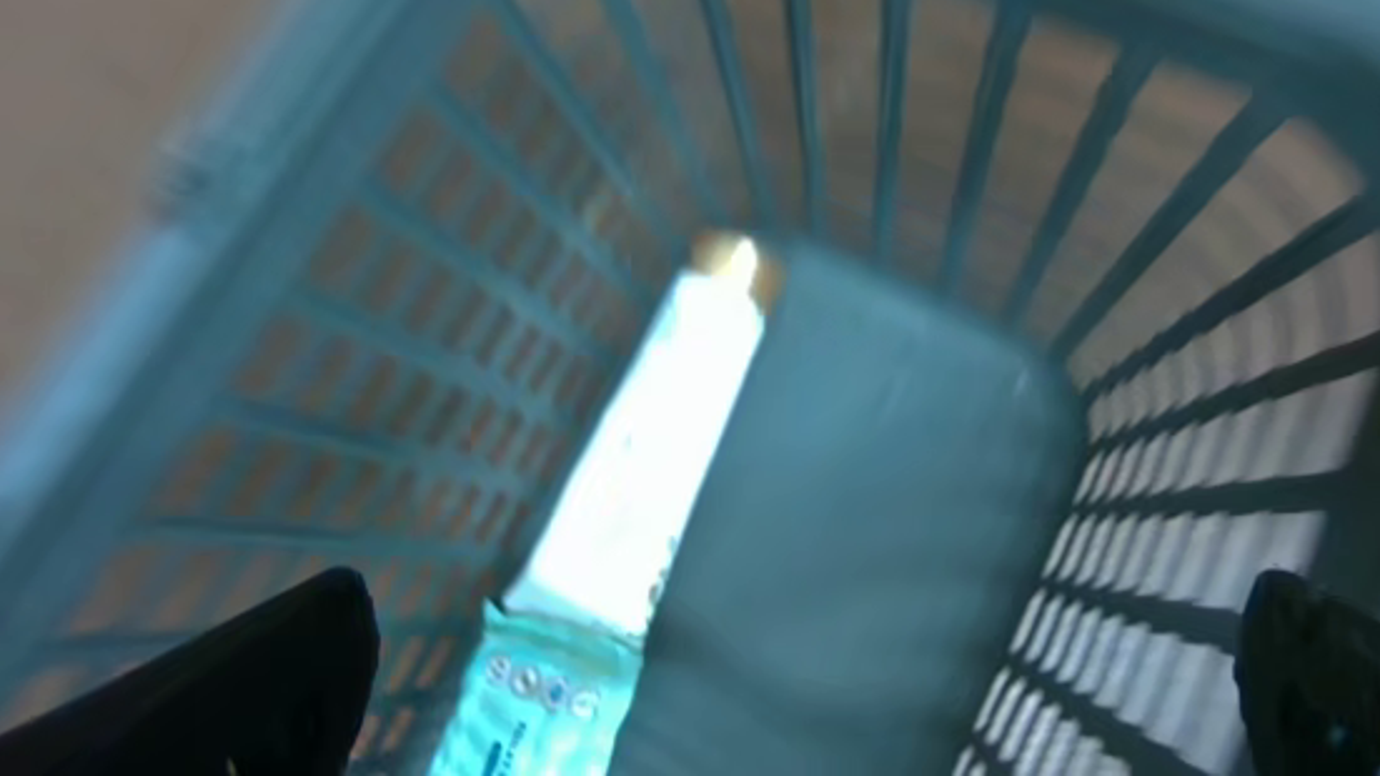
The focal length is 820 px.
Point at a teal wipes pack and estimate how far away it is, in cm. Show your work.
Position in the image: (549, 679)
Opposite edges: (464, 685), (613, 736)
Apparent size = √((613 - 464)² + (736 - 685)²) = 157 px
Actual size ≈ 7.8 cm
Depth = focal length × actual size / apparent size = 820 × 7.8 / 157 = 40.7 cm
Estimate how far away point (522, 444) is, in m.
0.384
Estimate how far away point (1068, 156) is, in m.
0.272
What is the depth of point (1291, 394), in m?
0.218
